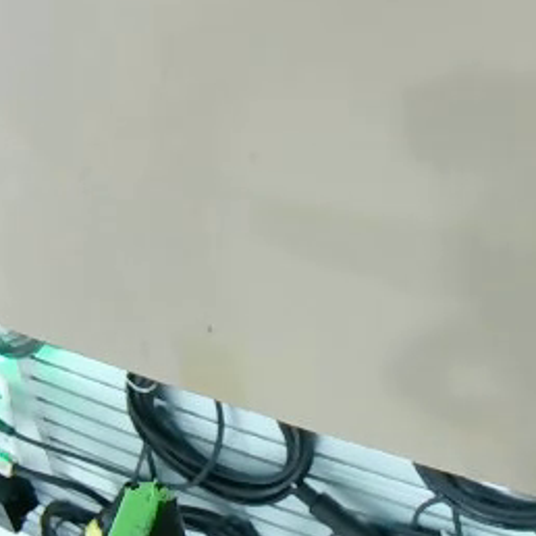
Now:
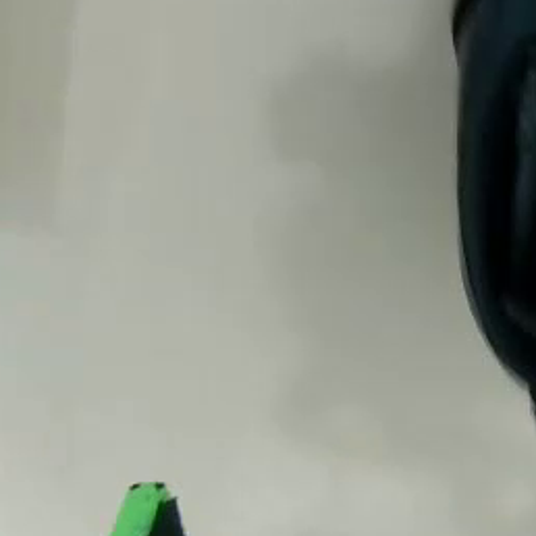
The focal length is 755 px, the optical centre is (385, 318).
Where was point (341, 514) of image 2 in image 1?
[347, 183]
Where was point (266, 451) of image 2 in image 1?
[271, 90]
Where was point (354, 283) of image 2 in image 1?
out of view
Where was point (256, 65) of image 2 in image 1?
out of view
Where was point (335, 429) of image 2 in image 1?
[349, 52]
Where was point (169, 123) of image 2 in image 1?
out of view
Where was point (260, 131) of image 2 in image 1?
out of view
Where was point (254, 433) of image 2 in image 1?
[260, 64]
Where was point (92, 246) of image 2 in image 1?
out of view
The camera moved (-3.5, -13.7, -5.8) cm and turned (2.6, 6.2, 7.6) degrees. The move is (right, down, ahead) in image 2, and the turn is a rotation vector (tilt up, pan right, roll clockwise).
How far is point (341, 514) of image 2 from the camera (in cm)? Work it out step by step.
In image 1: (347, 183)
Lens distortion: small
With the camera's turn undone = (347, 183) rotated by (-2.6, -6.2, -7.6) degrees = (250, 228)
Disparity in y = 228 - 514 = -286 px
Pixels from centre = 228 - 318 = -90 px
Depth = (focal length * move down - pixels from centre * move ahead) / disparity = (755 * (-13.7) - (-90) * (-5.8)) / (-286) = (-10343.5 - 522) / (-286) = -10865.5 / (-286) = 38.0 cm
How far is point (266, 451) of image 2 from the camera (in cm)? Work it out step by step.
In image 1: (271, 90)
Lens distortion: too large to triangulate
Depth by eye ~ 35.9 cm
